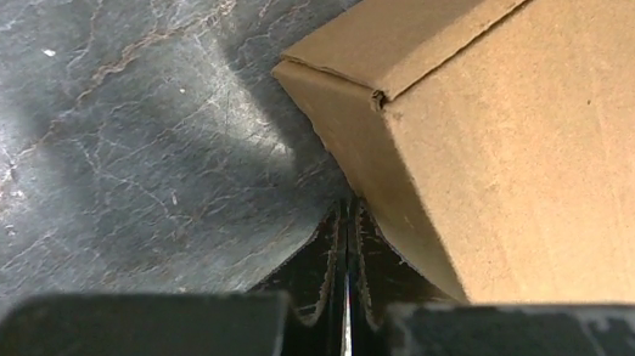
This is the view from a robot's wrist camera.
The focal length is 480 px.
My fingers vs the box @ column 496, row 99: how far apart, left to right? Roughly is fine. Tell me briefly. 33 mm right.
How far from the camera would you say the box is? Roughly is fine. Answer in a sentence. Its depth is about 101 mm.
